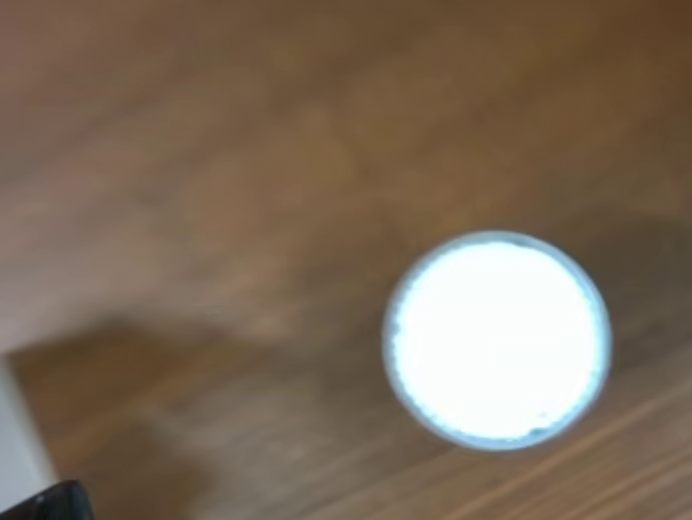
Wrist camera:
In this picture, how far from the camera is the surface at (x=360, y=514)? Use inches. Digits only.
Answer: 12.5
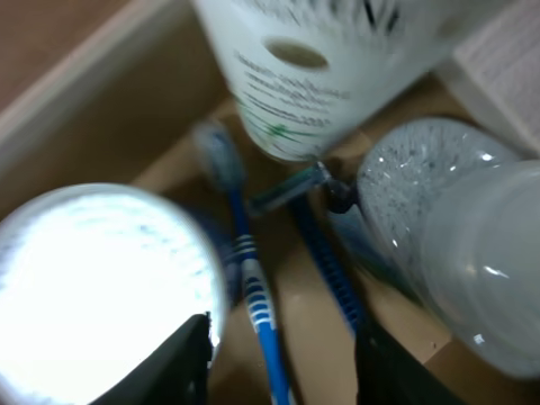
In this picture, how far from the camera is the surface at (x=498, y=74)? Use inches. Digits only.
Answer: 7.9
